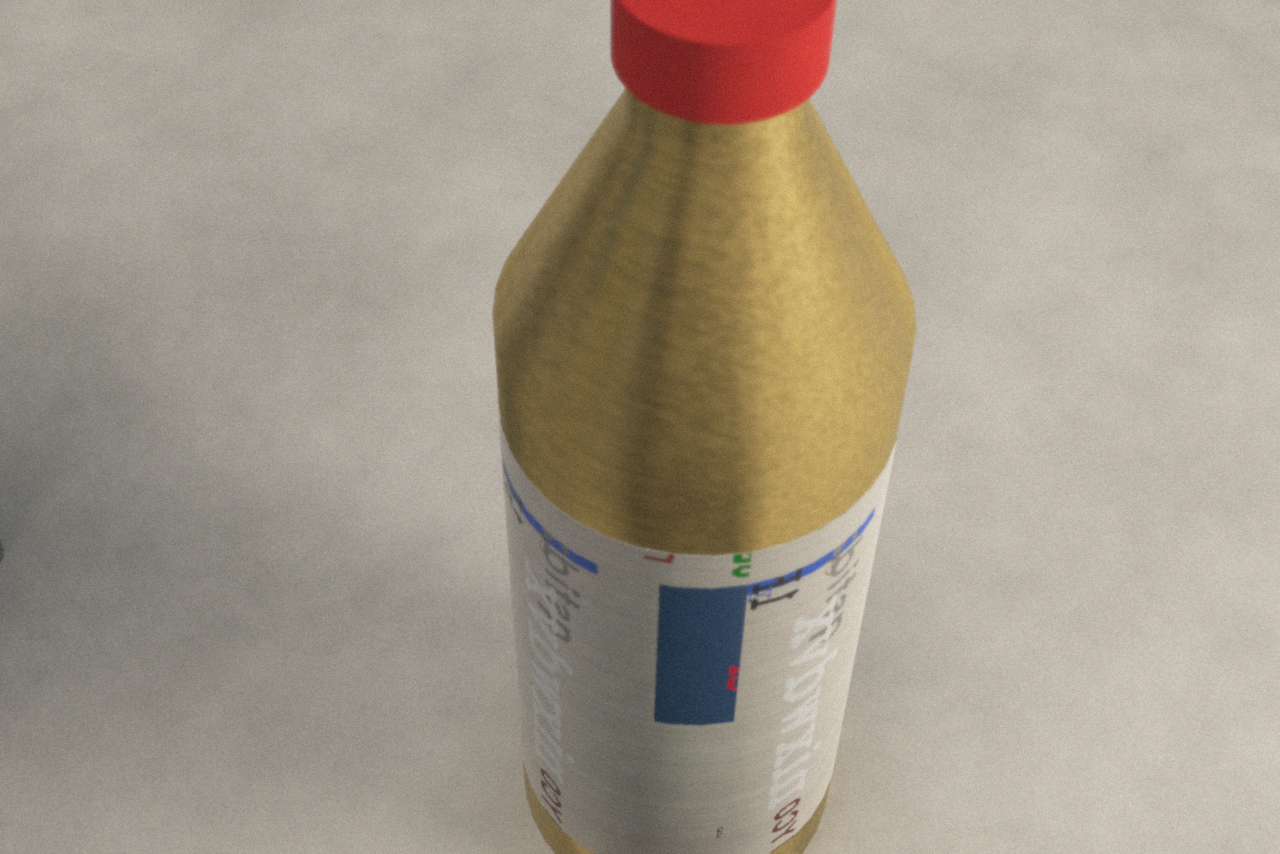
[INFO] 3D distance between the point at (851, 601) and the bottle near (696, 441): 2.6 inches
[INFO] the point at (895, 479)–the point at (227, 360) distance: 6.9 inches
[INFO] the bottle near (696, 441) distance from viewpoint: 10.3 inches
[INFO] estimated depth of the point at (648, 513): 10.7 inches
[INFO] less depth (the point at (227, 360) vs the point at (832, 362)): the point at (832, 362)
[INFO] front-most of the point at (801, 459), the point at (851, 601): the point at (801, 459)
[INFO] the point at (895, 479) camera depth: 17.6 inches
